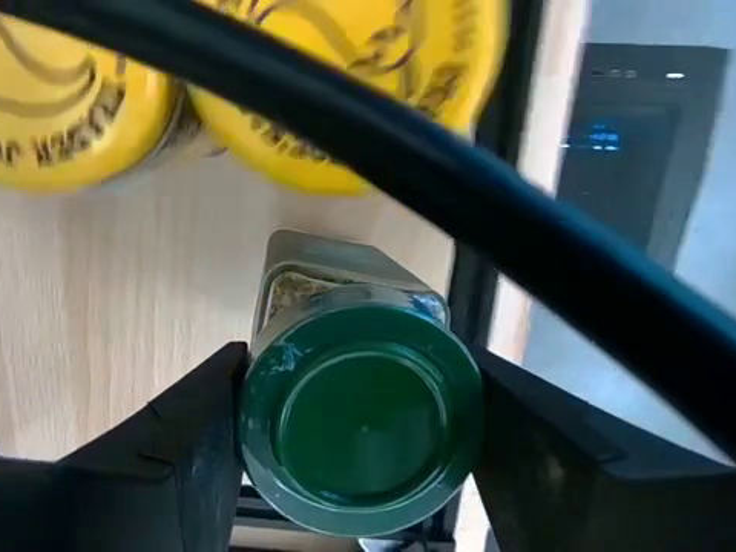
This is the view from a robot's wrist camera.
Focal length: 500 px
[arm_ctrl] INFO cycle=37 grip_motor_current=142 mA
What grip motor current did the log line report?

The log reported a grip motor current of 142 mA.

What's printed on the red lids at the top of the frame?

Those lids are yellow, not red.

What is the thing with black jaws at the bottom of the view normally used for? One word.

Gripping

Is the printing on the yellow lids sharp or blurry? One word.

Blurry

